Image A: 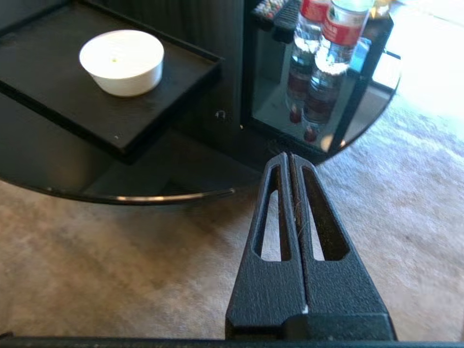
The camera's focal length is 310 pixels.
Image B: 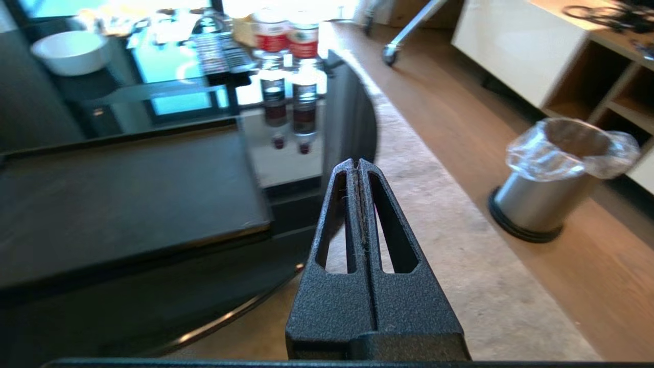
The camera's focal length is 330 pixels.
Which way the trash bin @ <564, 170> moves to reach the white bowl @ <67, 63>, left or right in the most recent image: left.
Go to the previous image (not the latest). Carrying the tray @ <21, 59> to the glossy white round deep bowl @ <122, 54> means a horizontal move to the right in the frame.
